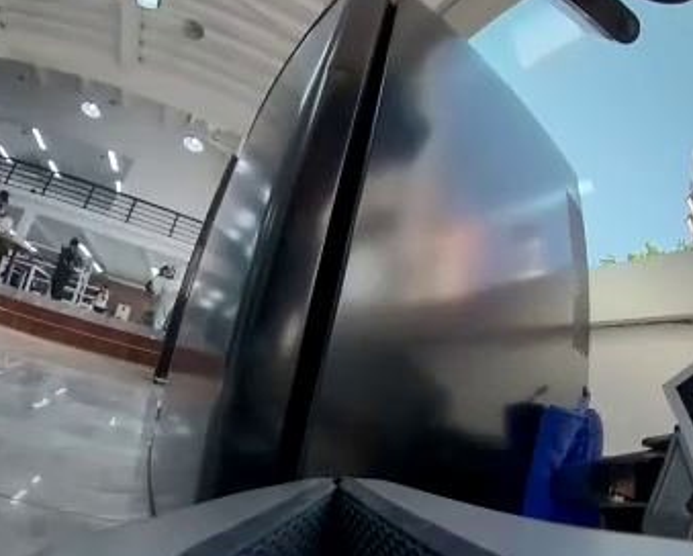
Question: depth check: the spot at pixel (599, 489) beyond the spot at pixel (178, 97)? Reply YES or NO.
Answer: NO

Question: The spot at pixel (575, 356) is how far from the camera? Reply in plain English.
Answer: Estimated at 0.280 meters.

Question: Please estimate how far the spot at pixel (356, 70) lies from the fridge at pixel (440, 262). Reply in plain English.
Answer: My estimate is 0.128 meters.

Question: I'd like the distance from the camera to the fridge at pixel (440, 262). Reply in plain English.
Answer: Around 0.179 meters.

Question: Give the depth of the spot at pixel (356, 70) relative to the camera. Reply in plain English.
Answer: Estimated at 0.177 meters.

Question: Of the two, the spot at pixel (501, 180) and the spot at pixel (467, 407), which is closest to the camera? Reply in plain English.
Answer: The spot at pixel (467, 407), I think.

